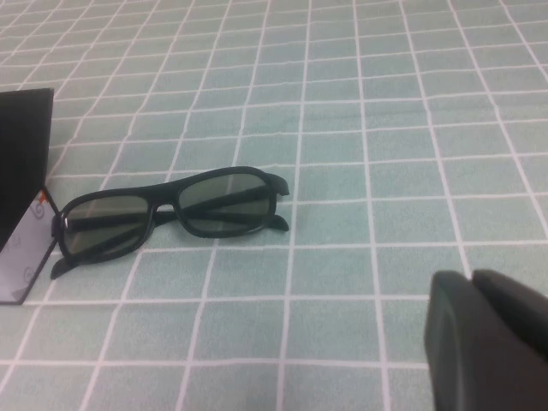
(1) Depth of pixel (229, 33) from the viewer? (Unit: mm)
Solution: 589 mm.
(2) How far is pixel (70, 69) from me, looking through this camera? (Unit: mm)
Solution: Somewhere near 570 mm.
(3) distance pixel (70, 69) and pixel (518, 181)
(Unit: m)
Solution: Roughly 0.463 m.
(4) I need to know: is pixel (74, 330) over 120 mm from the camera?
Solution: yes
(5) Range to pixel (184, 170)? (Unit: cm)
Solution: Its depth is about 39.9 cm.
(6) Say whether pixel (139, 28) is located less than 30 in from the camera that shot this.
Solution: yes
